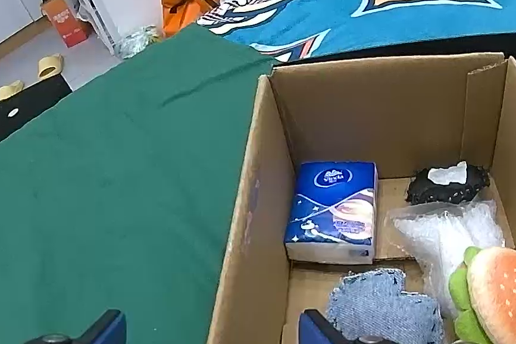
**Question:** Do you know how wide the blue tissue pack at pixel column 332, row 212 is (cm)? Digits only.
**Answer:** 5

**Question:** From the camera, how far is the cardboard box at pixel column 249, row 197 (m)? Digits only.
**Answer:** 0.20

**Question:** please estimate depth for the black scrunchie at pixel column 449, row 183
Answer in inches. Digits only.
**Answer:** 9

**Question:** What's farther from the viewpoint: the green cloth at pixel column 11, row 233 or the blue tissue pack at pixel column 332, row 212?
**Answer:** green cloth

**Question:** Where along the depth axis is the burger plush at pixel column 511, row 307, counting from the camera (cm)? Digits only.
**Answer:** 15

